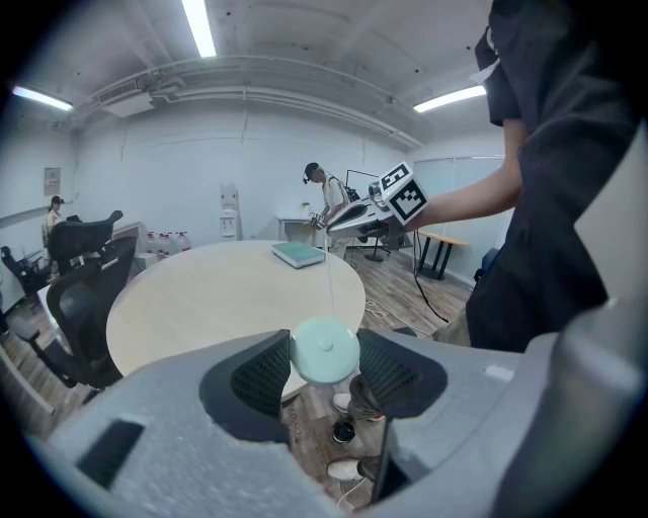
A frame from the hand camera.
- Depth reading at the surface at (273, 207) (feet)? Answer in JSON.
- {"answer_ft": 9.0}
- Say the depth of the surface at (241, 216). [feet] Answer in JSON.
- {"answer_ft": 8.4}
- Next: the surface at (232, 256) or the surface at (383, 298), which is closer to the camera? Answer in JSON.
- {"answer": "surface at (232, 256)"}
